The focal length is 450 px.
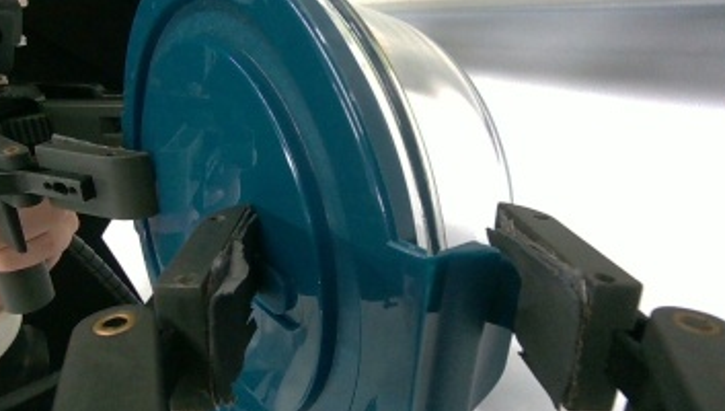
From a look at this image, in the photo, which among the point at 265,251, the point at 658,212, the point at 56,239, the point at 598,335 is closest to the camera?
the point at 598,335

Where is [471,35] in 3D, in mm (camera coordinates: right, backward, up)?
(66, -278, 104)

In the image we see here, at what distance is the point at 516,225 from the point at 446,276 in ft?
0.098

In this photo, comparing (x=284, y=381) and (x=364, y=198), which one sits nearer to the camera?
(x=364, y=198)

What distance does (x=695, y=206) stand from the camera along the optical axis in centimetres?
17.4

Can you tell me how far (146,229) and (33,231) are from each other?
0.076 metres

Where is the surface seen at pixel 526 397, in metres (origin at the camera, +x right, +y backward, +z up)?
(0.065, -0.181, -0.077)

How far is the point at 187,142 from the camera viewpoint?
128 mm

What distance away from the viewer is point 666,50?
0.667 feet

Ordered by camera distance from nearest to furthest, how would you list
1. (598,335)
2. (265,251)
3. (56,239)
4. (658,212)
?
(598,335) → (265,251) → (658,212) → (56,239)

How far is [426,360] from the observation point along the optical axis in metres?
0.071

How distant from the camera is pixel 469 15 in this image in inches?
11.24

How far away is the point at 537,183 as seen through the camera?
0.706 ft

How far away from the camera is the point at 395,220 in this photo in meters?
0.072

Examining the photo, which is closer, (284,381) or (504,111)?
(284,381)

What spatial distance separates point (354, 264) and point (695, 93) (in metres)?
0.184

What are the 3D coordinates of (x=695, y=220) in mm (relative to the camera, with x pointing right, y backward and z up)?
(123, -172, -6)

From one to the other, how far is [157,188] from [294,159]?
98 millimetres

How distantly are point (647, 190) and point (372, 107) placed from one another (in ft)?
0.522

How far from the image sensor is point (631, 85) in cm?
20.7

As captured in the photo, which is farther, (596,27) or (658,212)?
(596,27)

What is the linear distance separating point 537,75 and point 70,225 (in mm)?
257

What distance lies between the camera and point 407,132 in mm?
75
